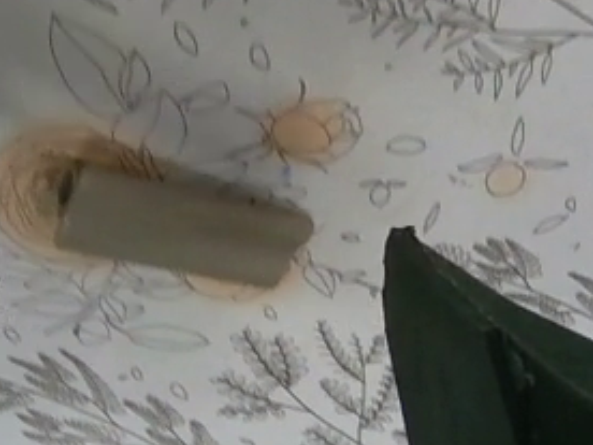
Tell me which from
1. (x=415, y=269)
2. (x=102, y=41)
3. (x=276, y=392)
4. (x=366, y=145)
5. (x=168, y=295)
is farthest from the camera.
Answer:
(x=276, y=392)

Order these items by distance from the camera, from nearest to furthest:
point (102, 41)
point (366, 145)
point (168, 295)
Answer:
point (102, 41), point (366, 145), point (168, 295)

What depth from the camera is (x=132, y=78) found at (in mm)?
169

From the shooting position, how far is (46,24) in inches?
6.26

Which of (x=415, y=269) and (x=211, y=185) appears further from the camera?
(x=211, y=185)

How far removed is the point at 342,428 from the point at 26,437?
8.9 cm

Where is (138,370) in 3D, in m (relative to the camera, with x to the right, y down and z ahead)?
(-0.042, 0.039, 0.223)

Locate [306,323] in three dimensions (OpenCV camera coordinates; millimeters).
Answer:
(2, 25, 219)

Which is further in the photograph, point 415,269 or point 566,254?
point 566,254

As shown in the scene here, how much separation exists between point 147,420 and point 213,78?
0.357 feet

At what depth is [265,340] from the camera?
22.1cm

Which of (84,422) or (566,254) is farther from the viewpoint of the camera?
(84,422)

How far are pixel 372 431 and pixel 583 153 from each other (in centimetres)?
10.1

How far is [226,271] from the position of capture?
0.201 m

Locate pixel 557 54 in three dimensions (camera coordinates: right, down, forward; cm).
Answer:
(5.3, -3.5, 17.8)

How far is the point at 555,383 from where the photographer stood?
8.9cm

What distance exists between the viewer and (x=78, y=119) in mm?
174

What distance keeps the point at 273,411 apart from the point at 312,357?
0.023m

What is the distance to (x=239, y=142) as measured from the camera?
0.182m

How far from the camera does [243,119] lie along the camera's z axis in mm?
179

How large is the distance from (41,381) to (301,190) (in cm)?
9.0

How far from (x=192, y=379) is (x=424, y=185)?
0.269 ft

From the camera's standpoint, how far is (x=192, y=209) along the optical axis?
0.187 metres
